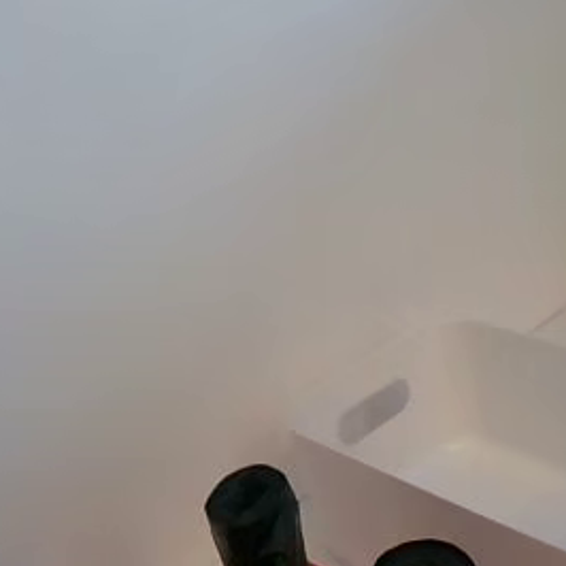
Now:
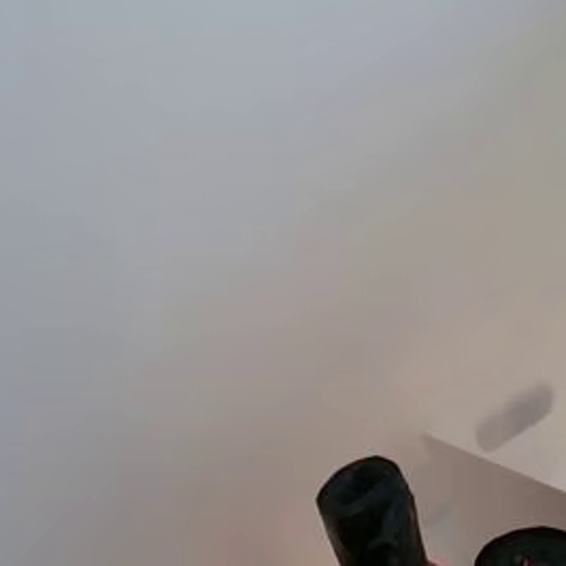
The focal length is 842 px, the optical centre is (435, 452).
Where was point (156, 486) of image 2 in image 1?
[18, 485]
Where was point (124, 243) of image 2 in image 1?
out of view
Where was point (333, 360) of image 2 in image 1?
[200, 355]
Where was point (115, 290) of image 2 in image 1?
out of view
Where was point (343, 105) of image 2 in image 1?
[219, 101]
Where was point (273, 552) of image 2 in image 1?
[135, 546]
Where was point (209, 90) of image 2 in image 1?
[84, 79]
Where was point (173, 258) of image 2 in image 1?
[42, 252]
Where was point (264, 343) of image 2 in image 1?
[133, 339]
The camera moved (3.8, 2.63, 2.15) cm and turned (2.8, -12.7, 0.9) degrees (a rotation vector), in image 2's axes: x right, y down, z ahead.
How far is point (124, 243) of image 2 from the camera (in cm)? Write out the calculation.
Match in image 1: out of view, so can't triangulate
Estimated depth: about 44.9 cm
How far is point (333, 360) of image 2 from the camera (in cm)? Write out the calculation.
Match in image 1: (200, 355)
Lens distortion: small
Without the rotation = (200, 355) rotated by (-2.8, 12.7, -0.9) degrees = (392, 401)
Disparity in x = 392 - 333 = 59 px
Pixels from centre = 392 - 435 = -43 px
Depth = (focal length * move right - pixels from centre * move ahead) / disparity = (842 * 3.8 - (-43) * 2.15) / 59 = (3199.6 - (-92.45)) / 59 = 3292.05 / 59 = 55.8 cm
